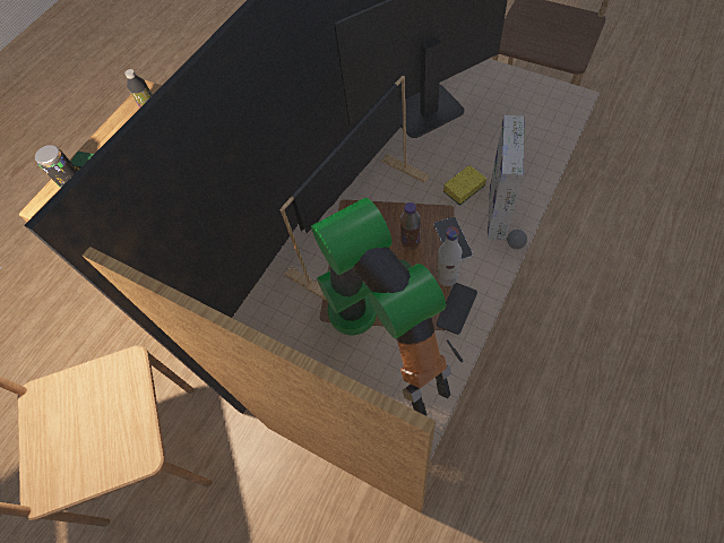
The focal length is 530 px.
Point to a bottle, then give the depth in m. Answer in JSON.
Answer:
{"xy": [411, 226], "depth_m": 1.433}

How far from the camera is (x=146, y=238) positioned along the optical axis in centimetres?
125.8

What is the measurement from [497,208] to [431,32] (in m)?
0.561

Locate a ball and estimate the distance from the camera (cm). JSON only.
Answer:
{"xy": [517, 239], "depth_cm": 146.6}

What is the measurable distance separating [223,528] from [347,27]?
5.661 ft

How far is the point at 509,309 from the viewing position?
226.9 cm

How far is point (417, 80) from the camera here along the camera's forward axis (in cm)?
165.7

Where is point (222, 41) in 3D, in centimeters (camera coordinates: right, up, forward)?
(-31.3, 51.7, 121.8)

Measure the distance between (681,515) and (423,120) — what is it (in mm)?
1652

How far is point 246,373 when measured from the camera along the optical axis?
45.83 inches

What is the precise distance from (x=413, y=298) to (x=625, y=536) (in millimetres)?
1493

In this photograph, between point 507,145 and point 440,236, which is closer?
point 507,145

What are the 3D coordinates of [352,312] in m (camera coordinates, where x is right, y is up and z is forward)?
(-0.024, -0.105, 1.363)

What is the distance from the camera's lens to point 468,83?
184.5 centimetres

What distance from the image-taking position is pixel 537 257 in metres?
2.378

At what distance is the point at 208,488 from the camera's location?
2033mm

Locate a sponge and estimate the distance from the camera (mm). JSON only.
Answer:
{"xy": [464, 184], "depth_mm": 1590}

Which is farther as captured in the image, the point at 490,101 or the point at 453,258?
the point at 490,101

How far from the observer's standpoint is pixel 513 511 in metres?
1.892

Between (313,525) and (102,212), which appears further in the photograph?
(313,525)
